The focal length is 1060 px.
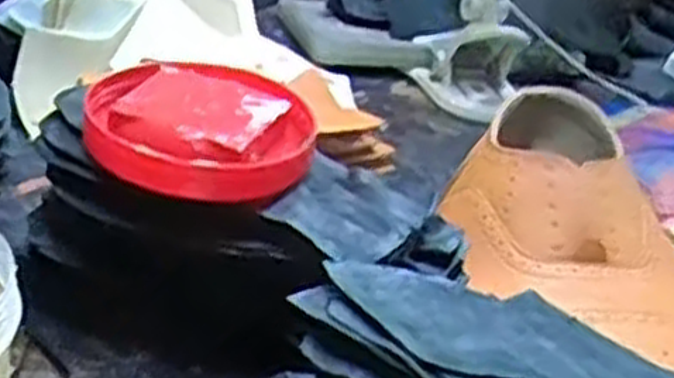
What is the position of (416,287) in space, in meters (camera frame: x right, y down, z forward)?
(0.035, 0.044, 0.473)

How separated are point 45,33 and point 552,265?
426 mm

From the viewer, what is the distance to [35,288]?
23.88 inches

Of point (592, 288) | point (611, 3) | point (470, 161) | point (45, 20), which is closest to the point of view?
point (592, 288)

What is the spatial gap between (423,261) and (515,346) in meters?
0.090

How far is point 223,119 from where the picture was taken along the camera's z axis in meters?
0.547

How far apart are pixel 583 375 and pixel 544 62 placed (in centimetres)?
58.4

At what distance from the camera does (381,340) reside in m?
0.428

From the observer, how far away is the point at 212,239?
54.7 cm

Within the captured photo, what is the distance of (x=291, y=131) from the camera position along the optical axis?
1.923ft

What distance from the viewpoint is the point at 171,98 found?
556 millimetres

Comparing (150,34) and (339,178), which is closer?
(339,178)

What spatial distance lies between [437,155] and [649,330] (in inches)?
11.32

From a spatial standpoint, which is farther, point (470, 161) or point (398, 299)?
point (470, 161)

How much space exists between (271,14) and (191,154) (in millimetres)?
621

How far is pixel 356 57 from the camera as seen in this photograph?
3.282 feet

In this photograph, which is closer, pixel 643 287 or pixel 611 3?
pixel 643 287

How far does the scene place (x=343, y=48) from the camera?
3.305 feet

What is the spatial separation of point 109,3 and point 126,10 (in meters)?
0.015

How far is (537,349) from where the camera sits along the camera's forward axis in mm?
444

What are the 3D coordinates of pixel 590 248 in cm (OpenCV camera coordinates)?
(15.4, 3.6, 65.2)

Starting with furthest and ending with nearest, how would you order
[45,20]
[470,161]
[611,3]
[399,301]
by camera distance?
[611,3] > [45,20] > [470,161] > [399,301]

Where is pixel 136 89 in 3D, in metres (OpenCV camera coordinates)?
(-0.107, -0.053, 0.565)
